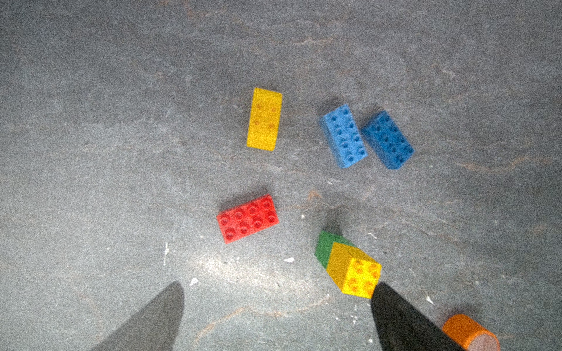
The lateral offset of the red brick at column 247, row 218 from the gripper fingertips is 3 cm left.
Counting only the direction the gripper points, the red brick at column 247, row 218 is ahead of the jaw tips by 11 cm.
